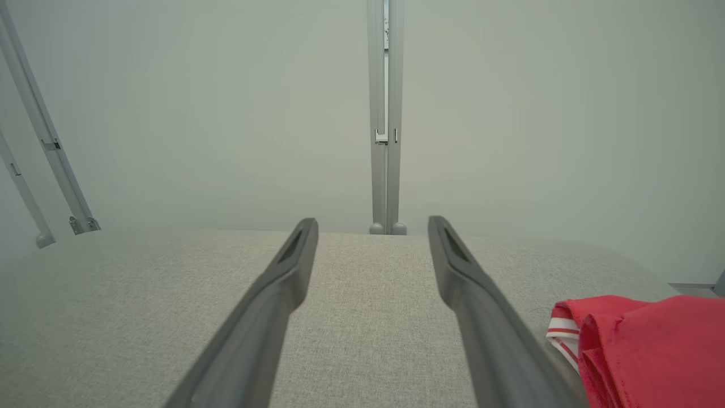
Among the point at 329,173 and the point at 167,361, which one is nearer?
the point at 167,361

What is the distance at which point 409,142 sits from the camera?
71.6cm

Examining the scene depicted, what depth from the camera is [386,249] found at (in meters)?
0.448

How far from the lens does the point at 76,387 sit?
237 millimetres

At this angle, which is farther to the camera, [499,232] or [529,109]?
[499,232]

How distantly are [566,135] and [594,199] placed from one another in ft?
0.649

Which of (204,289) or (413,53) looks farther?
(413,53)

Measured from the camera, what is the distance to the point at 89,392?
0.765ft

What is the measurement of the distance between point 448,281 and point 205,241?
0.504m

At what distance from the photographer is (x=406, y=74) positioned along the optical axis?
656 mm

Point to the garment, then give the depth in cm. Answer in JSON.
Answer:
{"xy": [651, 352], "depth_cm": 19.0}

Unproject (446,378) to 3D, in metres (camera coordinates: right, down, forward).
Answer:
(0.073, 0.155, 0.243)

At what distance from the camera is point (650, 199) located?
2.296 ft

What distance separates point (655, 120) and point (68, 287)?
1.170 metres

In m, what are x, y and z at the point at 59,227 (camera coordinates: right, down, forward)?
(-0.991, 0.083, 0.868)

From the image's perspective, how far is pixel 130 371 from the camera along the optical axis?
9.94 inches

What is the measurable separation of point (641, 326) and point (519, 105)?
579 mm

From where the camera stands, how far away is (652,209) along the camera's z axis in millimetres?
709
